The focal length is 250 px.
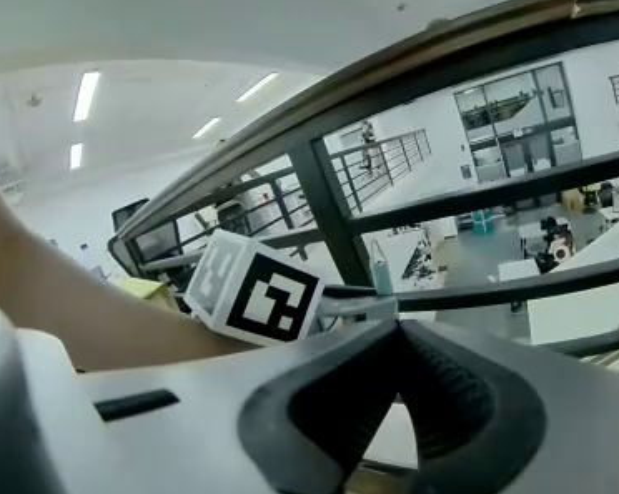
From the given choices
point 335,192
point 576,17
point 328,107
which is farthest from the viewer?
point 335,192

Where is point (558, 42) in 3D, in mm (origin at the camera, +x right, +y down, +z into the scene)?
(260, -226, 127)

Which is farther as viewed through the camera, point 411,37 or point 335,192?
point 335,192

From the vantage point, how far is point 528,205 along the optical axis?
5.015m

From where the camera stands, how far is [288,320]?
18.8 cm

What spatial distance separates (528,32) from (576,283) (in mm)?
370

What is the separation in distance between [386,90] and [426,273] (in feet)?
16.599

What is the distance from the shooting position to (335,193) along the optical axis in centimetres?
42.7

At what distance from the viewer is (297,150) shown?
0.422 metres

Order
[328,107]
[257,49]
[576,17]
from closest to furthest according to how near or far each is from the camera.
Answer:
[576,17]
[328,107]
[257,49]

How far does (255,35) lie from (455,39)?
2.748 metres

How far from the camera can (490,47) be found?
0.584ft

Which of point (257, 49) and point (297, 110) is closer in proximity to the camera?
point (297, 110)

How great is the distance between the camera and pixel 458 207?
307mm

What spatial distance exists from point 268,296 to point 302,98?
31.3 cm

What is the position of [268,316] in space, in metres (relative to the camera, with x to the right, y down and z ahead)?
(-0.029, 0.048, 0.182)

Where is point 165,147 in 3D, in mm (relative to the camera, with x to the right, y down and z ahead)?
(-3518, -2157, 5705)

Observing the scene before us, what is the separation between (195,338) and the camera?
8.46 inches

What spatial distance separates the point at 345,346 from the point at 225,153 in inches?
20.47

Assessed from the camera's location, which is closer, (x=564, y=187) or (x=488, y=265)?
(x=564, y=187)

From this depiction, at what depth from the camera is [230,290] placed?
0.172 m

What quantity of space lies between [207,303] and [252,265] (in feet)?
0.143

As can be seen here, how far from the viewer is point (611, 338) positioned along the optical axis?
0.251 metres
